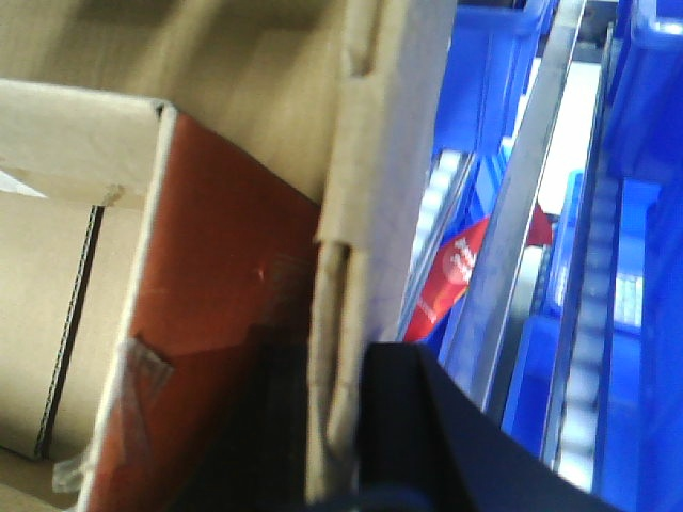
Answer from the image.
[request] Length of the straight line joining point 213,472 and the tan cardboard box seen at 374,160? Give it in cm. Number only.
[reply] 5.1
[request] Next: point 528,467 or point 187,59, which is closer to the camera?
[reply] point 528,467
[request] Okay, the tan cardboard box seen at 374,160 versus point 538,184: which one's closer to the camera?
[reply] tan cardboard box seen at 374,160
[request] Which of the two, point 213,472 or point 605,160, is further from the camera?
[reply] point 605,160
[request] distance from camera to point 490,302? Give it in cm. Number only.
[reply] 42.9
